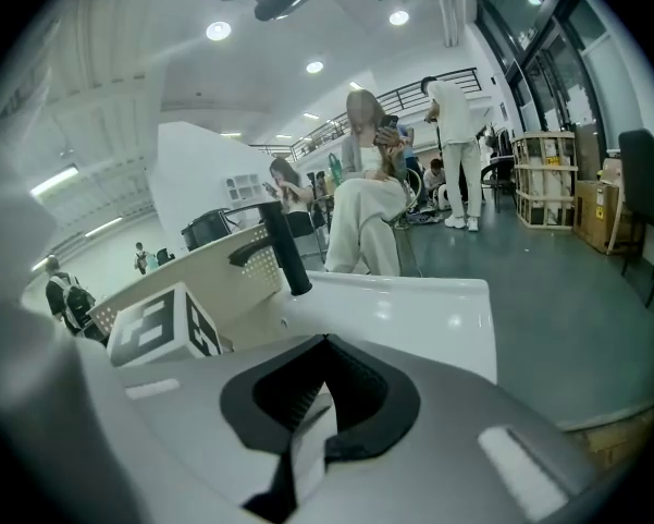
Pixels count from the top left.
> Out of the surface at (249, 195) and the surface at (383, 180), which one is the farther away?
The surface at (249, 195) is farther.
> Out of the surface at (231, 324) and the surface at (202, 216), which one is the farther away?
The surface at (202, 216) is farther.
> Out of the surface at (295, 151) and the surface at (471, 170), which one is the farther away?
The surface at (295, 151) is farther.
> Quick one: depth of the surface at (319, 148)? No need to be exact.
5.5 metres or so.
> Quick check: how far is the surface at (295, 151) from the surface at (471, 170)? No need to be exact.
6.5 metres
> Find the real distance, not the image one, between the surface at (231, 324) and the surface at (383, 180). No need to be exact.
Estimated: 0.8 metres.
